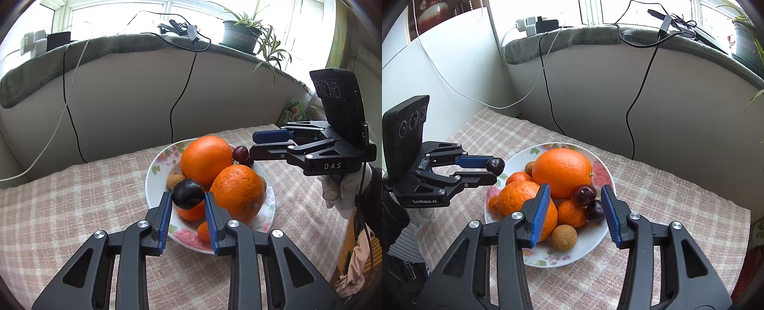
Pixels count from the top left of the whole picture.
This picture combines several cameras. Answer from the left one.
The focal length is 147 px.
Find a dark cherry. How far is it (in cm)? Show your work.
Position in the image: (188, 193)
Opposite edges: (174, 204), (200, 184)
Size in pixels = sqrt((200 - 174)^2 + (204 - 184)^2) = 33 px
Physical size ≈ 2.6 cm
Distance from the camera = focal length * physical size / size in pixels = 147 * 2.6 / 33 = 11.6 cm
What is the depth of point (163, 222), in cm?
8.2
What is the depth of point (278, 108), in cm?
63.7
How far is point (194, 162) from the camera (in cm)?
17.5
